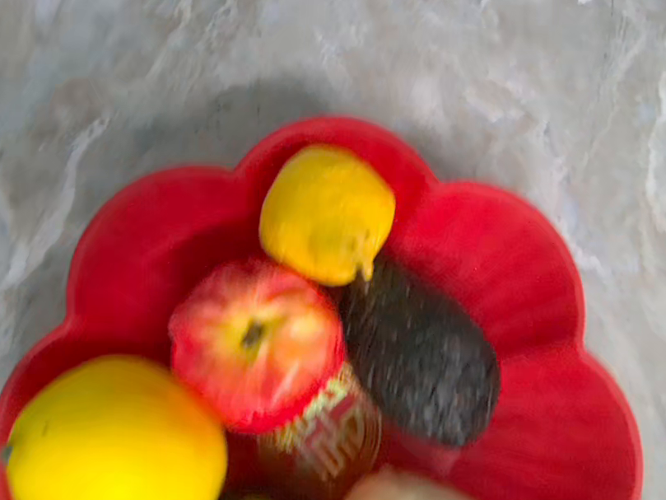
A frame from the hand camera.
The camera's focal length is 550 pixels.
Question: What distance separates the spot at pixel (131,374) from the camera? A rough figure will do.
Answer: 0.21m

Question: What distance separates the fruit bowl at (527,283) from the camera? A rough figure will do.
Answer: 0.24m

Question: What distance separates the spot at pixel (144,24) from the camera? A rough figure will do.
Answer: 0.29m

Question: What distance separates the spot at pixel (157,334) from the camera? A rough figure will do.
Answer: 0.25m

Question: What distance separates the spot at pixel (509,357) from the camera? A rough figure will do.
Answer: 0.25m

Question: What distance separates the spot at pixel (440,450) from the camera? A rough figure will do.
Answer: 0.27m

